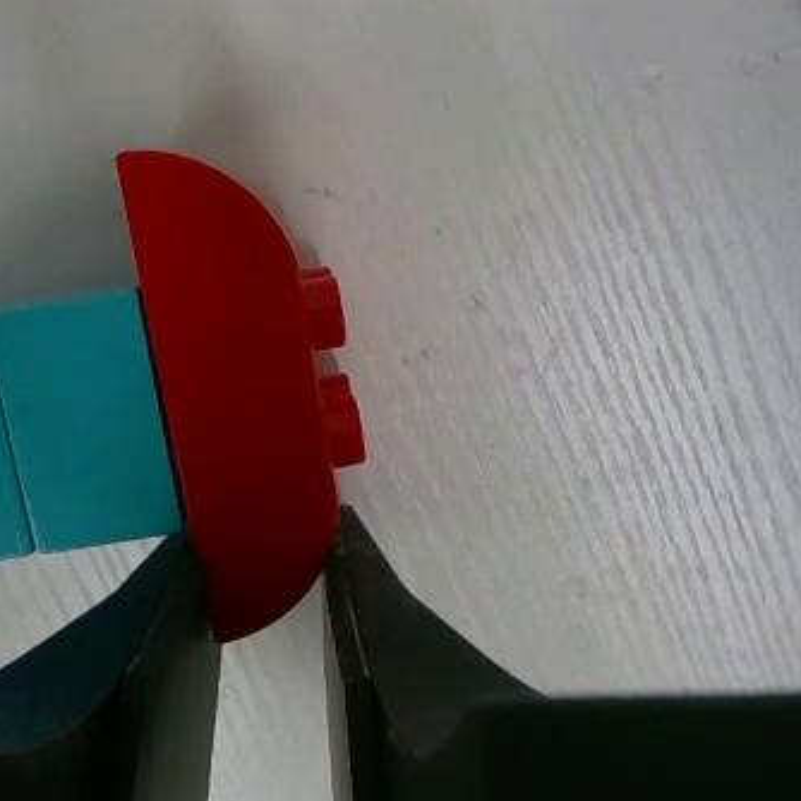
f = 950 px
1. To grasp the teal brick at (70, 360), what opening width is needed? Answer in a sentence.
It's about 20 millimeters across.
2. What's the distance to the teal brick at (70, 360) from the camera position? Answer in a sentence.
It's 122 millimeters away.
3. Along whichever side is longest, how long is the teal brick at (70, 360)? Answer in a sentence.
I'd guess 32 millimeters.
